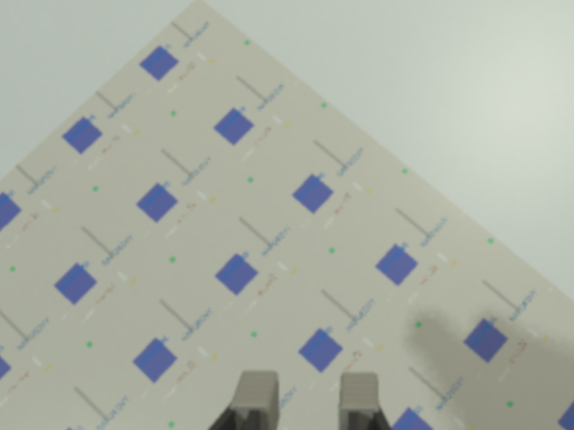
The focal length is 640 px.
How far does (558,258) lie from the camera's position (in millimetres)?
279

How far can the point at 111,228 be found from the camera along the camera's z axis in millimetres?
303

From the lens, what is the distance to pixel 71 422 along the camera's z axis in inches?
10.94

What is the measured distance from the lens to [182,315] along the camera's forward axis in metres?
0.29

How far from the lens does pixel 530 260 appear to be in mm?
280
